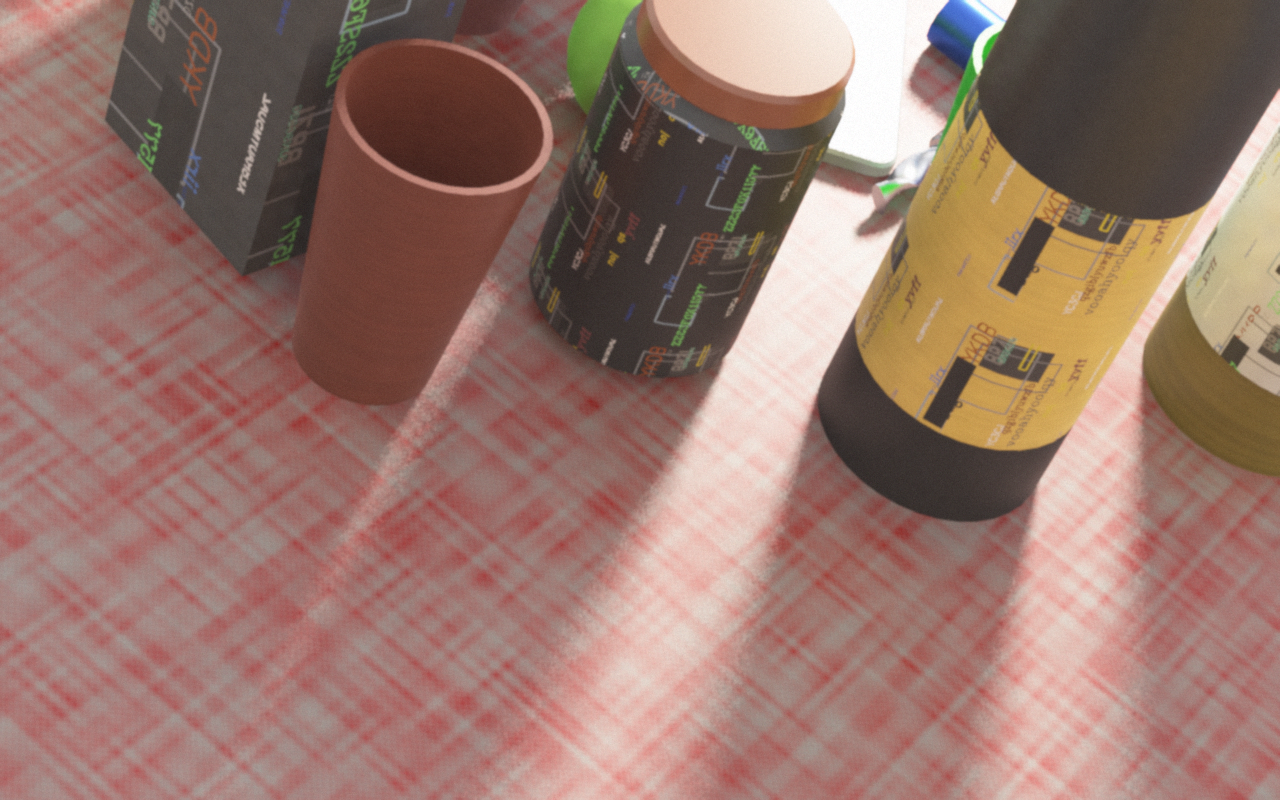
Camera-to-jar at column 689, row 177 range?
About 99.3 cm.
Does the cup at column 405, row 227 sit beyond the 200 cm mark from the camera?
No.
Pixel column 534, row 577 — depth?
About 98.9 cm.
What is the true 3D distance from the cup at column 405, row 227 to pixel column 1255, row 65?
About 27.0 cm.
